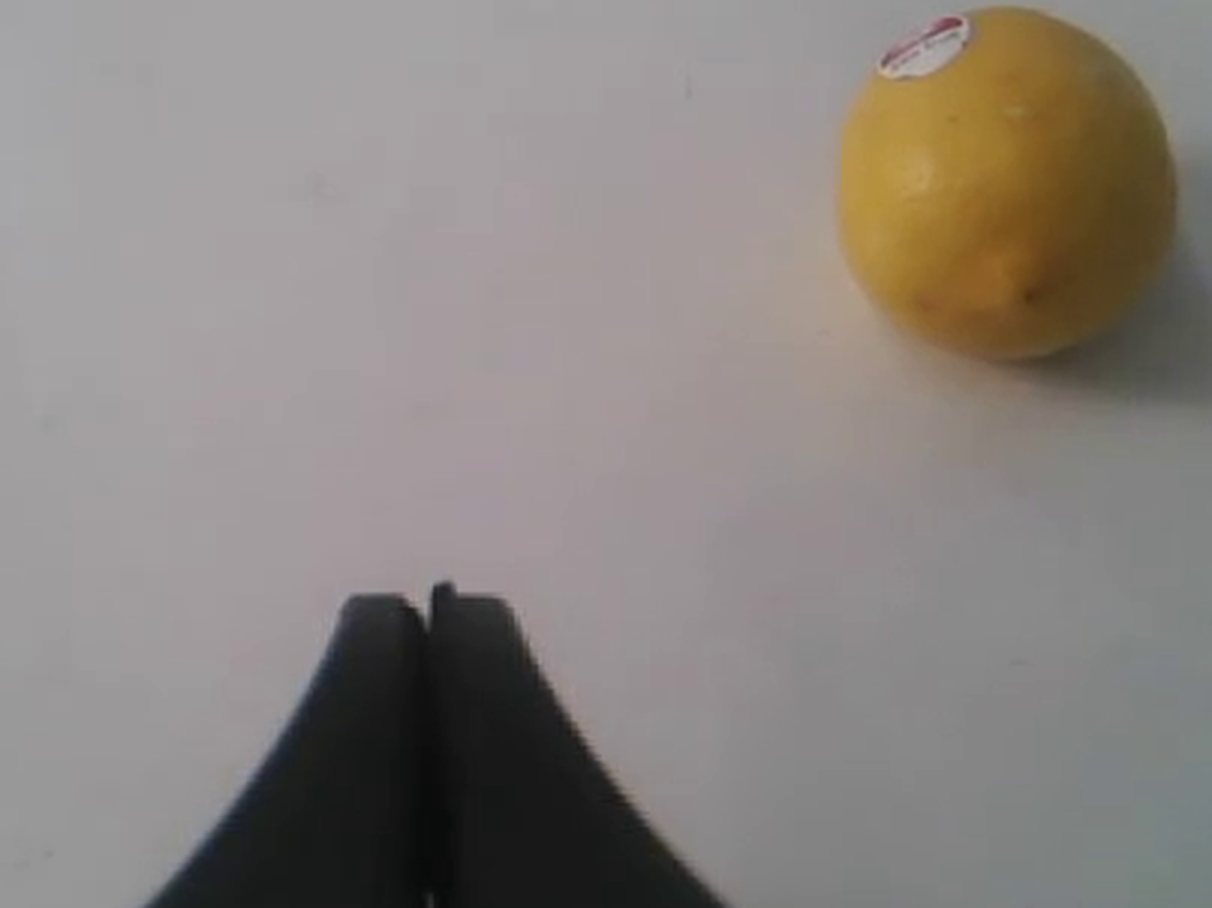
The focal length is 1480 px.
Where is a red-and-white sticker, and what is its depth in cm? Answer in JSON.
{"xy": [927, 52], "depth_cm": 25.5}
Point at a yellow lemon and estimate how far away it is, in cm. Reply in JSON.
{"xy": [1005, 202], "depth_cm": 23.7}
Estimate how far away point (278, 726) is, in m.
0.24
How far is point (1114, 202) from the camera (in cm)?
23.8
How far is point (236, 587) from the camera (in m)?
0.26
